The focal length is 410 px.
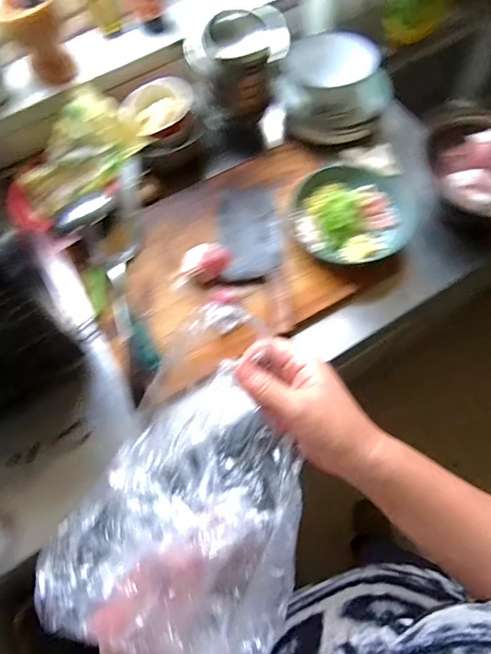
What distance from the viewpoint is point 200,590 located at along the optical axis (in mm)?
308

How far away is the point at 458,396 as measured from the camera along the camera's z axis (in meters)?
1.864

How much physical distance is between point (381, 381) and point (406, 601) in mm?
1615

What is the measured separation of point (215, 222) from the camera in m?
0.710

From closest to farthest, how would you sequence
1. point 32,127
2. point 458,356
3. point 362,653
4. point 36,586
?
point 36,586, point 362,653, point 32,127, point 458,356

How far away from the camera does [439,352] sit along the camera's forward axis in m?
1.867

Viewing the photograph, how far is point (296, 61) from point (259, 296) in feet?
1.483

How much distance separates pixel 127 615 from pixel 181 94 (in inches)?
28.75

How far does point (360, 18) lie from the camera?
84.4cm

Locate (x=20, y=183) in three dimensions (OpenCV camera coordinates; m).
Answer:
(-0.362, -0.230, 0.664)

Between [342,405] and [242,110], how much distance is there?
24.64 inches

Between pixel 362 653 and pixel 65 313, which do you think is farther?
pixel 65 313

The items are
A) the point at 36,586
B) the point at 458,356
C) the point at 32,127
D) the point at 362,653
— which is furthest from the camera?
the point at 458,356

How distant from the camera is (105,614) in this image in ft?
0.870

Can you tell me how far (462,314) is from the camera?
5.813 ft

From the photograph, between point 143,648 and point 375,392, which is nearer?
point 143,648

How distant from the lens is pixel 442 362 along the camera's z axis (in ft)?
6.145

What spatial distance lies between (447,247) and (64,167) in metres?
0.686

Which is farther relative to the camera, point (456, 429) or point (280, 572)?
point (456, 429)

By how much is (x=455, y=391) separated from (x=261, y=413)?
1797 millimetres

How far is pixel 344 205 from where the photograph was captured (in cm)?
66.0

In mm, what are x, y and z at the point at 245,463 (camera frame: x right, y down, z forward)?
(0, 109, 328)

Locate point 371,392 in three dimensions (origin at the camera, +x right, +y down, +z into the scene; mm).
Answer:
(592, 305, 1933)
